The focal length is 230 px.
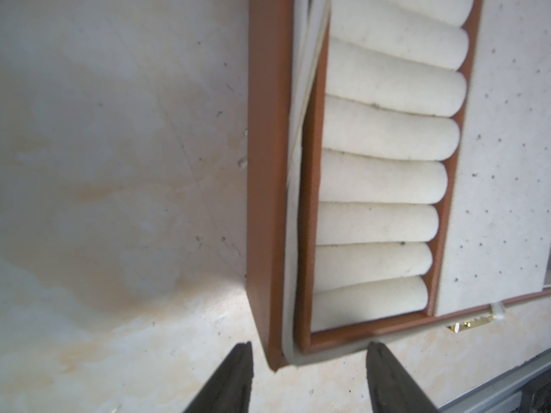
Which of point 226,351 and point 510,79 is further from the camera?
point 226,351

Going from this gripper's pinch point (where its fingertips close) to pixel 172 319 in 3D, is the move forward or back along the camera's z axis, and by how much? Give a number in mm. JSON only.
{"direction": "forward", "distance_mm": 30}

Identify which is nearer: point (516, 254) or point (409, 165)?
point (409, 165)

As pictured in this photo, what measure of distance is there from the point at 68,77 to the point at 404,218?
0.449 ft

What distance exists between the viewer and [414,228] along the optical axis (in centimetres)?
8.4

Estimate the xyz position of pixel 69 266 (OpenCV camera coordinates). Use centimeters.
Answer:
(-8.6, 2.4, 10.8)

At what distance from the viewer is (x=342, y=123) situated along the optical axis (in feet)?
0.22

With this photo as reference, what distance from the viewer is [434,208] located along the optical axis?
0.09 meters

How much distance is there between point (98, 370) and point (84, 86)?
0.12 m

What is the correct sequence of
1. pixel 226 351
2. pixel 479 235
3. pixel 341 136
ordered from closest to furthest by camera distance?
pixel 341 136 → pixel 479 235 → pixel 226 351

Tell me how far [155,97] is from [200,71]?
0.073 ft

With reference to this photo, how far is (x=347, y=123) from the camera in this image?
0.07 metres

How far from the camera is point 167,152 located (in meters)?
0.11

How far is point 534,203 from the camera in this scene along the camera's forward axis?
99 millimetres

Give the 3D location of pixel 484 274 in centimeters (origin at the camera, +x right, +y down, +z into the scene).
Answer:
(9.8, 2.9, 9.6)

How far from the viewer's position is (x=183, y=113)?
111 mm

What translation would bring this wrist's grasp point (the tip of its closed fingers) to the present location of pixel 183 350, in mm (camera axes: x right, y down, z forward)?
(-59, 17, 33)

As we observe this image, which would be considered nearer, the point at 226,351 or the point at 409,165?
the point at 409,165

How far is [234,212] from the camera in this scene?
12.3 cm

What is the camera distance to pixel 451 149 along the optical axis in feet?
0.26

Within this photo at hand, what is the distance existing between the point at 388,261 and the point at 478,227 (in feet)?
0.15

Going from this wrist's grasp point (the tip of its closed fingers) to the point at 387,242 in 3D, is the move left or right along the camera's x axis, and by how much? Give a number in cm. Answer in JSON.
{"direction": "right", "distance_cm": 3.3}

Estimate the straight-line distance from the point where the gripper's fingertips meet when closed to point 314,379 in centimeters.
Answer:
8.5

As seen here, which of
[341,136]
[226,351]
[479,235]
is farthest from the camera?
[226,351]

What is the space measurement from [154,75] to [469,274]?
0.521 feet

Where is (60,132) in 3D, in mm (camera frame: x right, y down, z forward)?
(-82, -26, 101)

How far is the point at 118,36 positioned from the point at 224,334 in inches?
5.36
